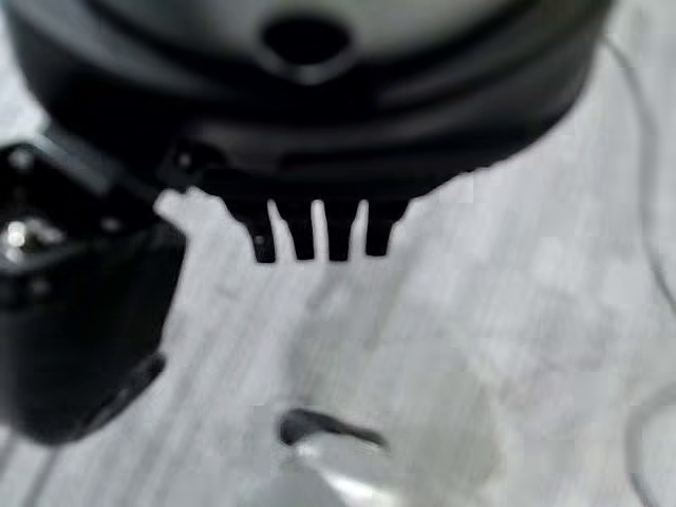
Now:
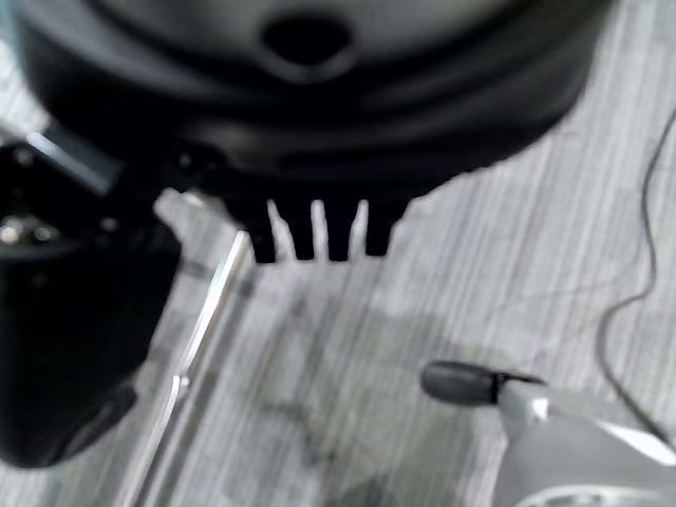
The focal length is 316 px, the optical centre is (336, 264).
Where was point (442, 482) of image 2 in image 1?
out of view
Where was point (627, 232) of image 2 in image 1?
[505, 309]
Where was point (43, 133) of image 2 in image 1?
on the gripper
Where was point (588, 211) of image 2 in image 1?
[473, 283]
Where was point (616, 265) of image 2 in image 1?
[490, 339]
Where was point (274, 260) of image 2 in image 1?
on the gripper
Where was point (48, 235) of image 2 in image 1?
on the gripper
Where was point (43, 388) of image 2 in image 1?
on the gripper
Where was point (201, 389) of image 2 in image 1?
hidden
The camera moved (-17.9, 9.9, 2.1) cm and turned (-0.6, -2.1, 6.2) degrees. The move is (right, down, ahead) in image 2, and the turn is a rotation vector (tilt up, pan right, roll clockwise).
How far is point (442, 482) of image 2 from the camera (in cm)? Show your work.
Match in image 1: out of view, so can't triangulate
Depth ≈ 57.8 cm
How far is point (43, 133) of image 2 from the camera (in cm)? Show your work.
Match in image 1: it moves with the camera, so can't triangulate
Depth ≈ 5.2 cm
